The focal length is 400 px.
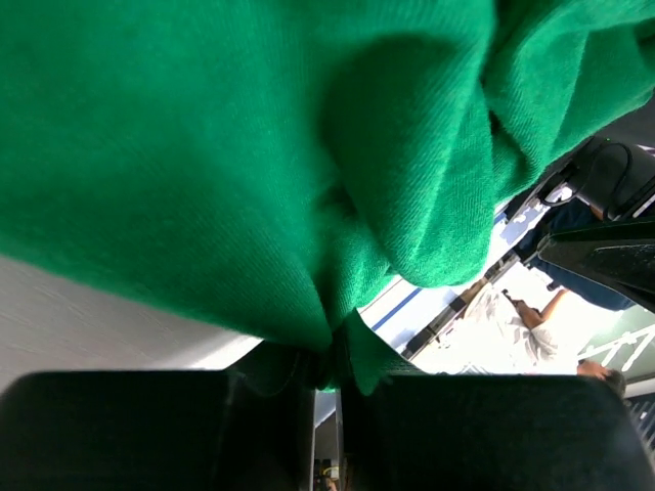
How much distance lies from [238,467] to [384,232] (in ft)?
0.195

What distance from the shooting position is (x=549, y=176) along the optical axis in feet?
1.192

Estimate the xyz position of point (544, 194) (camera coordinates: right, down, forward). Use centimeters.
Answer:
(20.5, -5.4, 38.0)

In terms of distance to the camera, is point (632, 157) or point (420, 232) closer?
point (420, 232)

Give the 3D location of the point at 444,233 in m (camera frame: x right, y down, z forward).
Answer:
(0.027, -0.004, 0.096)

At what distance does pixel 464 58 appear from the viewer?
0.235 ft

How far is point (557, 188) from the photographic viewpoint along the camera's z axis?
38.2 cm

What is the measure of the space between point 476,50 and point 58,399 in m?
0.080

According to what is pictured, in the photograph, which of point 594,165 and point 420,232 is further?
point 594,165

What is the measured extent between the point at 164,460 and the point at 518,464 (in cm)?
2.6

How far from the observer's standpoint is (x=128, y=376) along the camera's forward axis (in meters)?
0.034

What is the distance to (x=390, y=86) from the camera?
74 millimetres

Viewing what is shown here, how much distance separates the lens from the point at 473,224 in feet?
0.313

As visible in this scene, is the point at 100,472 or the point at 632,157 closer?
the point at 100,472

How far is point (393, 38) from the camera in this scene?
6.9 centimetres

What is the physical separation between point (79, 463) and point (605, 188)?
43.5 centimetres

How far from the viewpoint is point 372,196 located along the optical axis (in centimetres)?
8.8
